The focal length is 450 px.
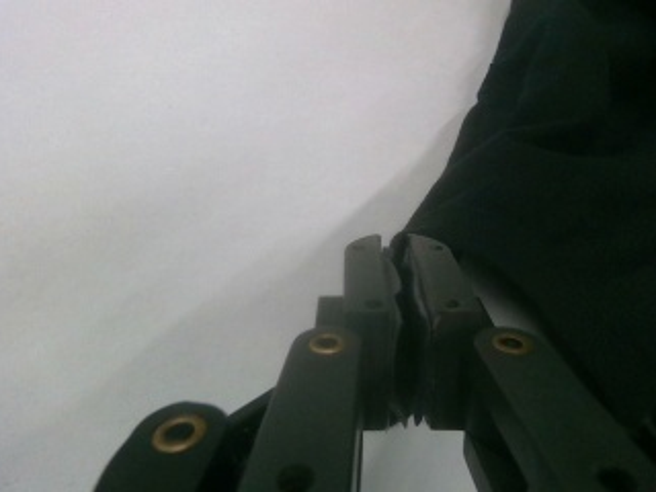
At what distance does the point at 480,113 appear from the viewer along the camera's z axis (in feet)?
0.662

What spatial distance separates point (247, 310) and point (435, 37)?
203mm

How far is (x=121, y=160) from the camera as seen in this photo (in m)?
0.185

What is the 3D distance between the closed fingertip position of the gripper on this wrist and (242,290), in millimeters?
65

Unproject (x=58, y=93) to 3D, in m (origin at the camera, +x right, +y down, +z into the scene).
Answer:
(-0.120, -0.068, 0.203)

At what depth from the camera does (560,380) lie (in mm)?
61

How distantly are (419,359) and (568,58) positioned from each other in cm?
19.0

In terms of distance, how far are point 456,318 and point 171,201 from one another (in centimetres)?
13.3

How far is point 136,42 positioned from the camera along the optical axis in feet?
0.750

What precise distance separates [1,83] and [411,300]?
21.3cm

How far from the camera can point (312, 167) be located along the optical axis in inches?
7.62

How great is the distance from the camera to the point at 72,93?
204 millimetres

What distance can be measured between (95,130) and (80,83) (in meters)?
0.033

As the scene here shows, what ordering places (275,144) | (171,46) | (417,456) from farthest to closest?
1. (171,46)
2. (275,144)
3. (417,456)

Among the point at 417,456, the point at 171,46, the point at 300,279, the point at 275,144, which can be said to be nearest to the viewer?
the point at 417,456

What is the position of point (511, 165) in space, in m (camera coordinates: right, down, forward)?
(0.074, -0.033, 0.175)

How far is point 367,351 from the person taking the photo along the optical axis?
0.262 feet

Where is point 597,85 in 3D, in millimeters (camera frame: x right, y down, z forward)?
(125, -75, 199)

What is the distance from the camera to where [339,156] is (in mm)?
199

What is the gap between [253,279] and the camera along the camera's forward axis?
0.161 metres

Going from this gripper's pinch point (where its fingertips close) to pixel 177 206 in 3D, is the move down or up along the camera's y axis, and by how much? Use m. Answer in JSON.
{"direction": "up", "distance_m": 0.023}

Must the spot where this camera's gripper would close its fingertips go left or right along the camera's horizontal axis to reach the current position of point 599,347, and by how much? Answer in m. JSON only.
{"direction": "right", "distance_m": 0.074}

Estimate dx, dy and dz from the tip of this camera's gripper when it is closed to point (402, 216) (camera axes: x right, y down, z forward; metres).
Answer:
(0.016, -0.020, 0.071)

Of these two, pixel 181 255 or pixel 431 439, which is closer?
pixel 431 439

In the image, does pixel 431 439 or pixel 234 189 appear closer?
pixel 431 439

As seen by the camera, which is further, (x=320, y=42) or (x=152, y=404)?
(x=320, y=42)

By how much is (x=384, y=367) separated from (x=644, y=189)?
17.0cm
